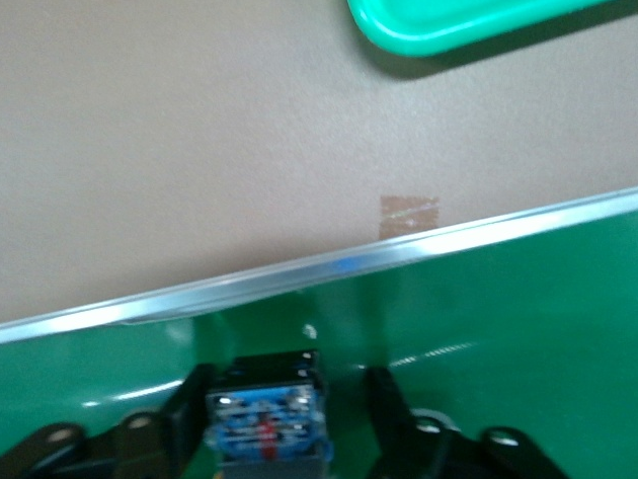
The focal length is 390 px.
- How far does the button located at (265, 422) lie from the point of view of this shot in cm?
- 14.4 centimeters.
- How far does the green tray located at (470, 20) lie from the point of view of this shot in cm?
- 16.4 centimeters.
- How far does the surface at (48, 190) lie from the point of view of this shot in cm?
- 21.3 centimeters.
